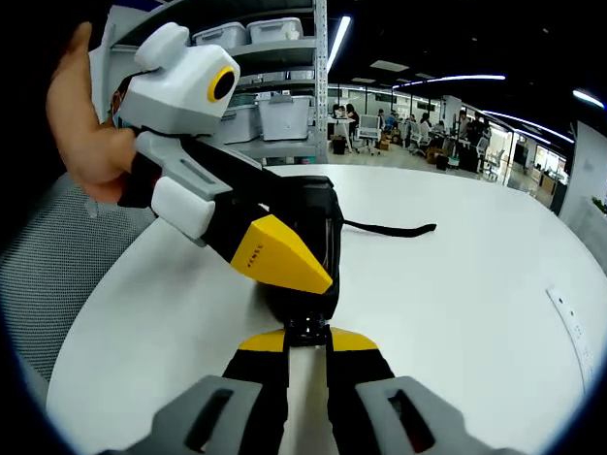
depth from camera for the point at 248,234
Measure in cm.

Roughly 8.5 cm from the viewpoint.

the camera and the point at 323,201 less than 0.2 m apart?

Yes.

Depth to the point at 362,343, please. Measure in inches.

Roughly 3.2 in.

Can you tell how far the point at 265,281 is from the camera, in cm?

I'd say 9.1 cm.

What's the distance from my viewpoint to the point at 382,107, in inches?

About 198.4 in.

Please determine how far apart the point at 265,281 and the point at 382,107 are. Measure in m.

~6.567 m

